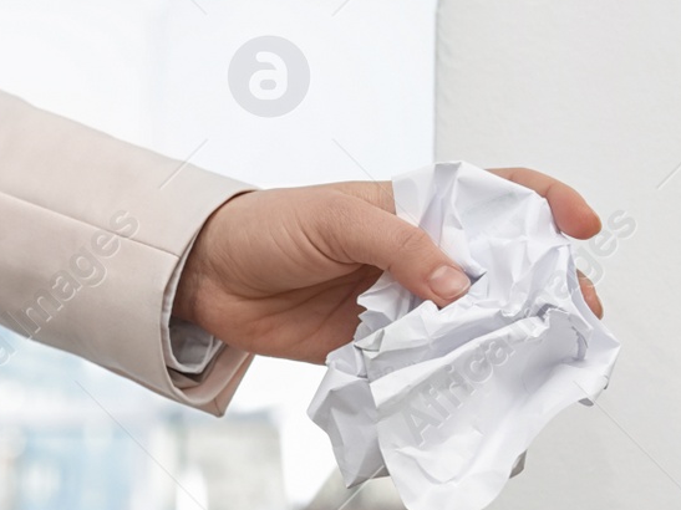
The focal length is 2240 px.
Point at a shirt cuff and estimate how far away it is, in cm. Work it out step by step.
Pixel: (187, 333)
Edge pixels: (189, 240), (193, 376)
Span in the image = sqrt((193 - 189)^2 + (376 - 240)^2) = 136 px
Physical span ≈ 6.1 cm
Depth = focal length * physical span / span in the image = 2240 * 6.1 / 136 = 100.5 cm
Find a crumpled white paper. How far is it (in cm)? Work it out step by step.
Pixel: (464, 352)
Edge pixels: (405, 503), (528, 189)
Span in the image = sqrt((528 - 405)^2 + (503 - 189)^2) = 337 px
Physical span ≈ 13.2 cm
Depth = focal length * physical span / span in the image = 2240 * 13.2 / 337 = 87.7 cm
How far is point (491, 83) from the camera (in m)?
1.222
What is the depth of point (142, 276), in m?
0.963
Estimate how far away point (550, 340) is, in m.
0.871
